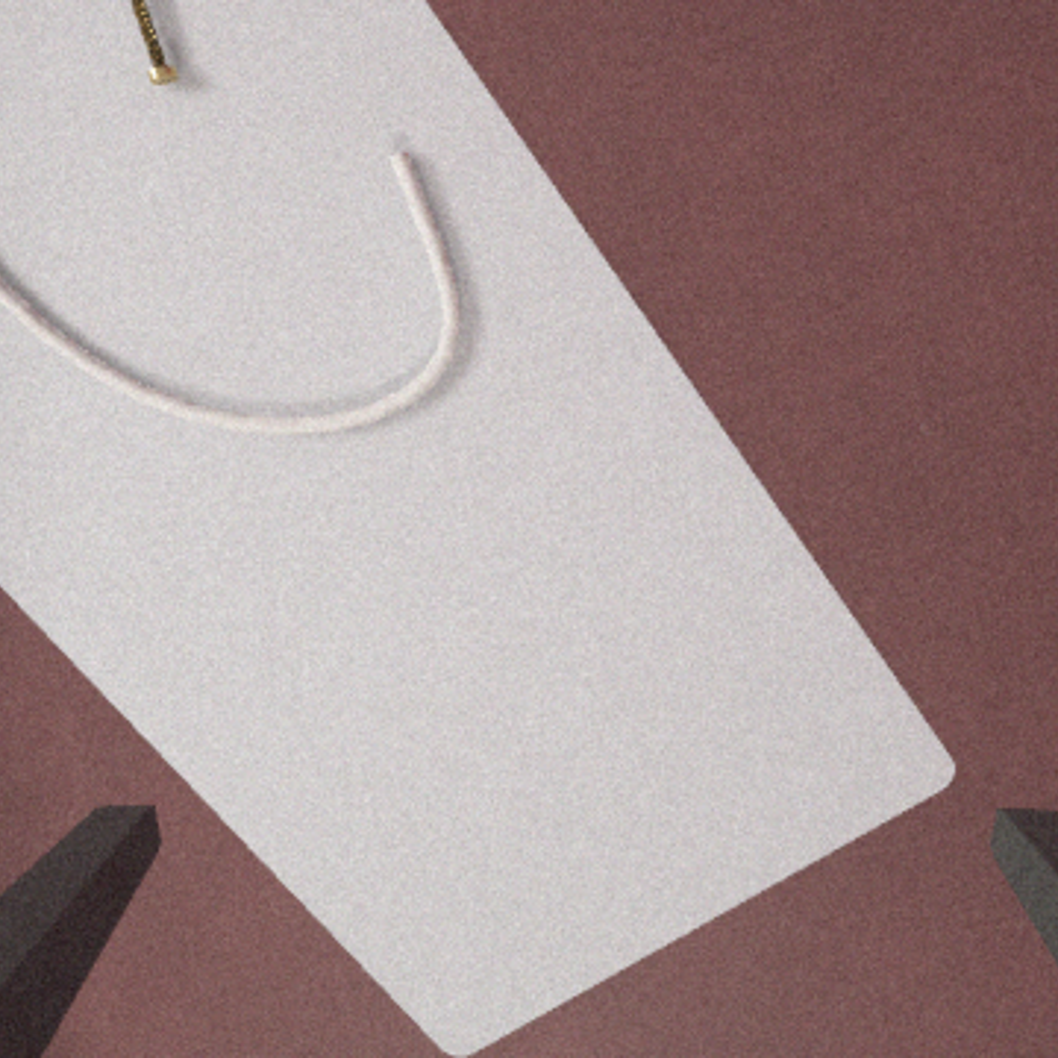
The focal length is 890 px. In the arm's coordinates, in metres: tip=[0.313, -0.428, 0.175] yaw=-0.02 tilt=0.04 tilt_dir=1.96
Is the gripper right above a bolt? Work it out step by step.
Bolt: pixel (154, 48)
Spot straight below the gripper: (577, 498)
Gap right in the picture ≈ -0.114 m
Gap up in the picture ≈ 0.127 m
Picture right, in the arm's axes = (cos(yaw), sin(yaw)) = (cos(-0.02), sin(-0.02)) = (1.000, -0.020)
Picture up, in the arm's axes = (-sin(yaw), cos(yaw)) = (0.020, 1.000)
Move = gap right × picture right + gap up × picture up = -0.114 × (1.000, -0.020) + 0.127 × (0.020, 1.000) = (-0.111, 0.129) m
Goal = tip + move = (0.313, -0.428) + (-0.111, 0.129) = (0.202, -0.299) m
Length of the move = √((-0.111)² + 0.129²) = 0.170 m
Lined up (within 0.02 m)? 0.170 ≥ 0.02, so no
